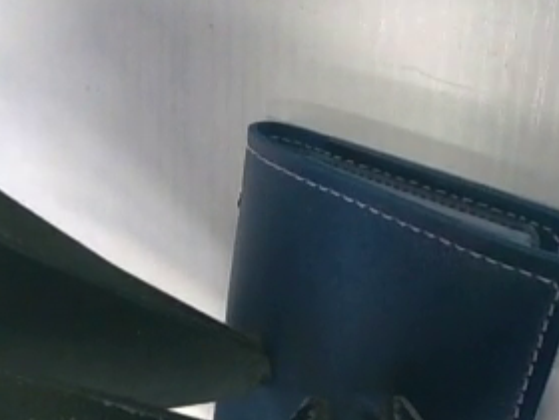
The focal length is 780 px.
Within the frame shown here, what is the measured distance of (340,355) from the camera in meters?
0.163

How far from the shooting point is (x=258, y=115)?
0.603ft

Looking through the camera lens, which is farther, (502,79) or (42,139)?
(42,139)

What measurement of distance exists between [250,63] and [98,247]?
0.077 m

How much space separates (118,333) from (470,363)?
0.070 m

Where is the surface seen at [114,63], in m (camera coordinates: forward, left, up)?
(0.211, 0.041, 0.037)

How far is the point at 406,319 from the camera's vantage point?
5.94 inches

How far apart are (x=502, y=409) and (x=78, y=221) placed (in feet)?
0.448

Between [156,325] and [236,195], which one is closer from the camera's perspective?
[156,325]

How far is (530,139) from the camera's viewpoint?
13.8cm

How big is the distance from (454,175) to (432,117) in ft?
0.038

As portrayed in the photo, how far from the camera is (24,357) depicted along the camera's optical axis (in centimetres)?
15.6

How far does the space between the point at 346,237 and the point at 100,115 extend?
3.61 inches

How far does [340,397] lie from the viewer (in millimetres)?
165

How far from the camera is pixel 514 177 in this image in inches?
5.56

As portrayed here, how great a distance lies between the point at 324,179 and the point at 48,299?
5.6 cm

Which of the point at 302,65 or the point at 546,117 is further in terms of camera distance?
the point at 302,65

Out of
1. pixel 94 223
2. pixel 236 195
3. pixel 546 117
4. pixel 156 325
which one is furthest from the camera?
pixel 94 223

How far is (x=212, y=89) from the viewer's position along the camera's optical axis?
192mm

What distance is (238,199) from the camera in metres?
0.191

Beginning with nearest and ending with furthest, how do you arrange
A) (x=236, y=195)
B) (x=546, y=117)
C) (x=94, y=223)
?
(x=546, y=117)
(x=236, y=195)
(x=94, y=223)

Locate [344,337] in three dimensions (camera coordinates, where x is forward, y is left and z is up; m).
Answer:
(0.161, -0.014, -0.026)

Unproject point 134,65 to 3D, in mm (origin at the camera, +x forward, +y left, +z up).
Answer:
(207, 35, 36)
